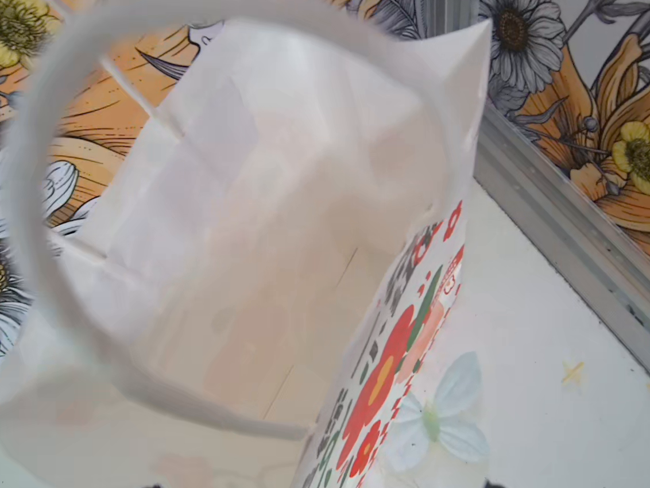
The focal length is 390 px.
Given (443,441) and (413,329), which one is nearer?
(413,329)

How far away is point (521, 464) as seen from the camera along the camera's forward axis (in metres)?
0.302

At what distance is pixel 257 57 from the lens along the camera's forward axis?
188 millimetres

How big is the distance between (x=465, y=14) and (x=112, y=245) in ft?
1.405

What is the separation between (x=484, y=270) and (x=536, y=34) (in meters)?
0.208

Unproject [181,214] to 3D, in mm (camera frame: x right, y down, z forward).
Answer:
(-70, -12, 191)

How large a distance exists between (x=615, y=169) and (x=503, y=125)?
13.8 centimetres

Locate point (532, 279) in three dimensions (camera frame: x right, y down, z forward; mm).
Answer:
(192, 32, 359)

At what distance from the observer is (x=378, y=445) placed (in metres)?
0.328

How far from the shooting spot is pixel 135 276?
0.591 ft

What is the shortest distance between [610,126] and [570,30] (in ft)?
0.275

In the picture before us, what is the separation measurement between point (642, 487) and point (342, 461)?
0.247 m

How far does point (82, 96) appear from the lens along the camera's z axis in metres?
0.332

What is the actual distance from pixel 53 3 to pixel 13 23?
30 millimetres

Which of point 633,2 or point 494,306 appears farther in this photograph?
point 494,306

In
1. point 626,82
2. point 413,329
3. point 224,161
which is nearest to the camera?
point 224,161

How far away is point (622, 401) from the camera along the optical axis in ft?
0.992

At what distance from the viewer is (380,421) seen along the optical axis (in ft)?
0.996

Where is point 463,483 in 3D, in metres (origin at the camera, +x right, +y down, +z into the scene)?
(0.117, 0.189, 0.307)

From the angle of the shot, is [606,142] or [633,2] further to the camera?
[606,142]

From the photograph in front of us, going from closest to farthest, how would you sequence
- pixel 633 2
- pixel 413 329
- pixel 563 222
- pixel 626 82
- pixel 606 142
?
pixel 413 329 → pixel 633 2 → pixel 626 82 → pixel 606 142 → pixel 563 222

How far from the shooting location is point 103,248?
6.53 inches

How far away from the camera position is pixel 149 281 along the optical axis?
0.611ft
